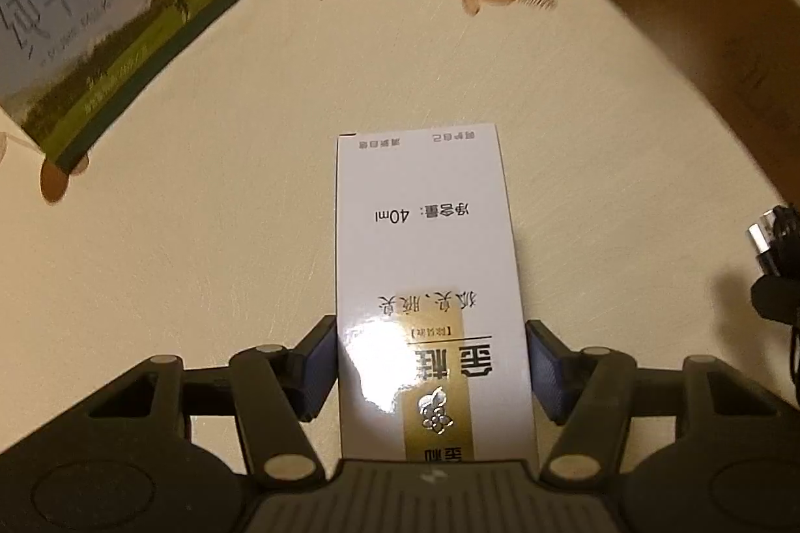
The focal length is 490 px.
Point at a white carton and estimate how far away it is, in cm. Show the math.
Location: (427, 291)
Edges: (336, 306), (520, 293)
Size in pixels = √((520 − 336)² + (306 − 293)²) = 184 px
Real size ≈ 5.6 cm
Depth = focal length × real size / size in pixels = 490 × 5.6 / 184 = 14.9 cm
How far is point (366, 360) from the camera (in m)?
0.137
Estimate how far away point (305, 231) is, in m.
0.283
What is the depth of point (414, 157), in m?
0.163
